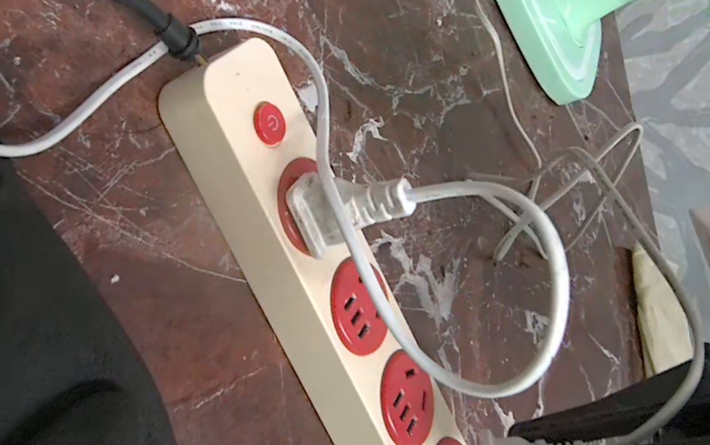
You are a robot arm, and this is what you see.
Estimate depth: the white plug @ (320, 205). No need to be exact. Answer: About 23 centimeters from the camera.
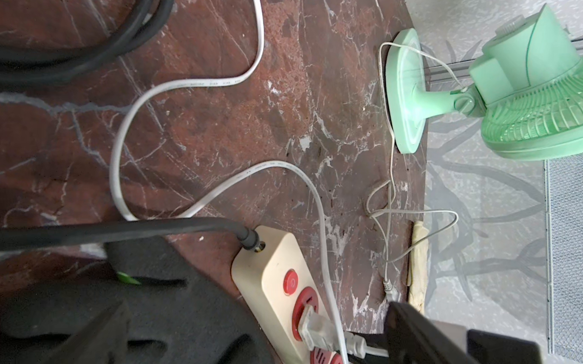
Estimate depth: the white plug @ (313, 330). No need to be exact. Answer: About 22 centimeters from the camera.
